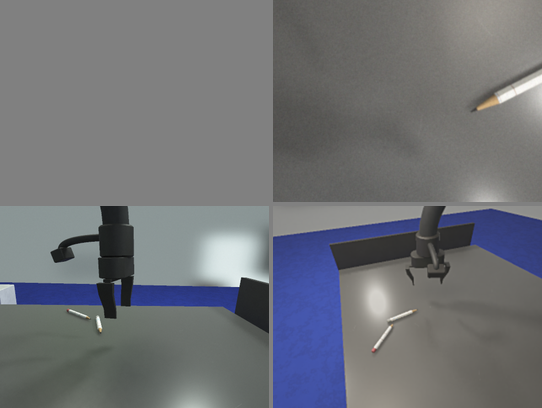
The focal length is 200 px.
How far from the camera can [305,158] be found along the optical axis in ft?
0.680

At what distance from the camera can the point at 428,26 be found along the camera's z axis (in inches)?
6.47

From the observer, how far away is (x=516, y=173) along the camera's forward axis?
0.194 meters

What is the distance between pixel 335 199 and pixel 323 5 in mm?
187

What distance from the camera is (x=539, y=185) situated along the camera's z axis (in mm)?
195

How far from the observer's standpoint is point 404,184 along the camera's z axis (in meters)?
0.208

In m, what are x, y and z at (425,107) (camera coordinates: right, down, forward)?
(0.018, 0.007, 0.183)

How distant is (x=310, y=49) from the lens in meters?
0.178

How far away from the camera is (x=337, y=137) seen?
0.198m

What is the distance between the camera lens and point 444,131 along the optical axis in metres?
0.187

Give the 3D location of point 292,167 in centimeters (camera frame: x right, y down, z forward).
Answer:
(-11.4, 6.8, 21.1)

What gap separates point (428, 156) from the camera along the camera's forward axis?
196mm

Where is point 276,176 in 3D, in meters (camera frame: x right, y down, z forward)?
(-0.133, 0.079, 0.216)
